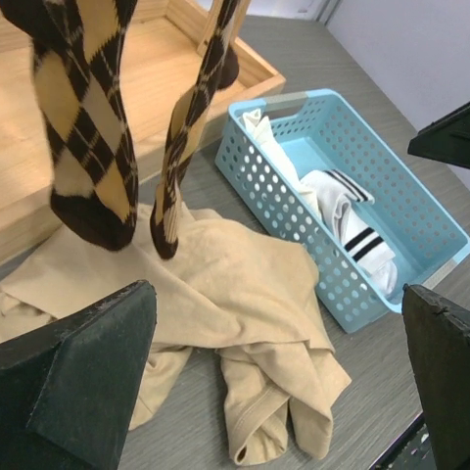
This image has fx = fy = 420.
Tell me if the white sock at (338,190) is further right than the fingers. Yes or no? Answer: yes
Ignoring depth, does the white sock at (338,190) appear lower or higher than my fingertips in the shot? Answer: higher
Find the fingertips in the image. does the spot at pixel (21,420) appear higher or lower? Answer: lower
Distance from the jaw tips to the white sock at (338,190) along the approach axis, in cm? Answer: 30.3 cm
